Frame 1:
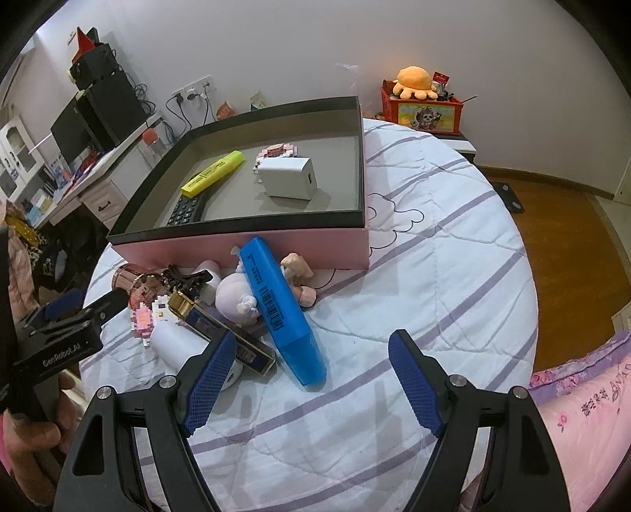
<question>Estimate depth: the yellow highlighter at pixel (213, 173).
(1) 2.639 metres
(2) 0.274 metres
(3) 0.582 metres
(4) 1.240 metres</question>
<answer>(2) 0.274 metres</answer>
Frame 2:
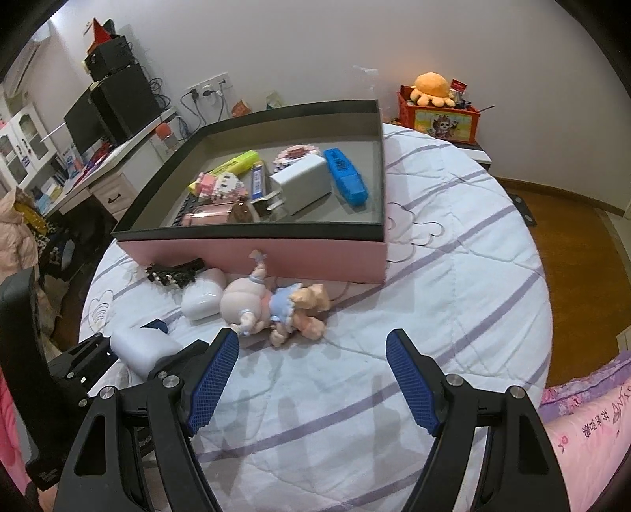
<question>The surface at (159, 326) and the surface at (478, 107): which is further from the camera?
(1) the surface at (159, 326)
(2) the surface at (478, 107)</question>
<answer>(2) the surface at (478, 107)</answer>
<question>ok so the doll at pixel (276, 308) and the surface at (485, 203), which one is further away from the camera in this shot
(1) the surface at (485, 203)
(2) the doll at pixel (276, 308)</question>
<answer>(1) the surface at (485, 203)</answer>
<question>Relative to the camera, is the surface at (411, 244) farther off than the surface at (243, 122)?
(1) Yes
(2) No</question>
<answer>(2) No</answer>
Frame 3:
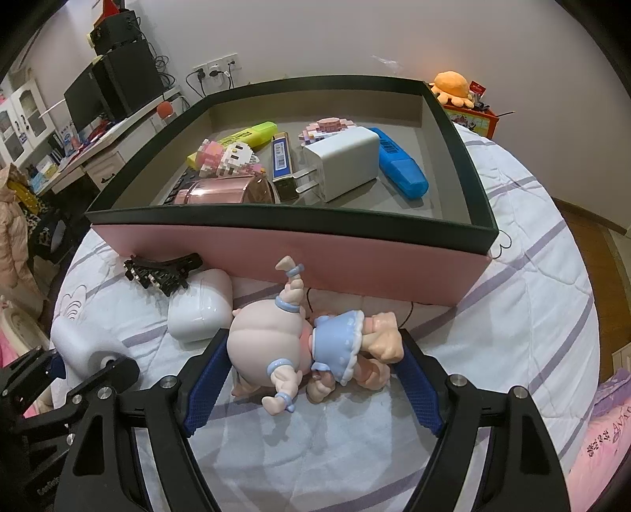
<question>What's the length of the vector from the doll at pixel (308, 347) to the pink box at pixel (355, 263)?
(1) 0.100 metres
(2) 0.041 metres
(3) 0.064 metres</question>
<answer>(2) 0.041 metres</answer>
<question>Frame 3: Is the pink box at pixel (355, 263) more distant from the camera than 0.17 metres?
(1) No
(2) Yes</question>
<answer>(1) No</answer>
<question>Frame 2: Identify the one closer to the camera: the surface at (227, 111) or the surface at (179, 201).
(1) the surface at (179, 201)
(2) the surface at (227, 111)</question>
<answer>(1) the surface at (179, 201)</answer>
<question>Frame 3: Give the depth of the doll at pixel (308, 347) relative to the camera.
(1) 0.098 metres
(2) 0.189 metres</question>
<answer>(1) 0.098 metres</answer>
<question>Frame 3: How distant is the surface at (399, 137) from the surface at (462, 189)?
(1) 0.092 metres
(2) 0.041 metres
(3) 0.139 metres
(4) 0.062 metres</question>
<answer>(3) 0.139 metres</answer>
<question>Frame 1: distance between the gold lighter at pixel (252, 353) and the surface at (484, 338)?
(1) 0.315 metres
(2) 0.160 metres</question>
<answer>(2) 0.160 metres</answer>
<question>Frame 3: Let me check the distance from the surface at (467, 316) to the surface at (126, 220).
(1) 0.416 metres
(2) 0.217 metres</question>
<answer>(2) 0.217 metres</answer>
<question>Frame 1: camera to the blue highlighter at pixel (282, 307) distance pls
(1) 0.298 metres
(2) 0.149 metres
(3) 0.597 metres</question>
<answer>(2) 0.149 metres</answer>
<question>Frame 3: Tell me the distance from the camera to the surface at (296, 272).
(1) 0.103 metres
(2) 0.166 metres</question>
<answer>(1) 0.103 metres</answer>
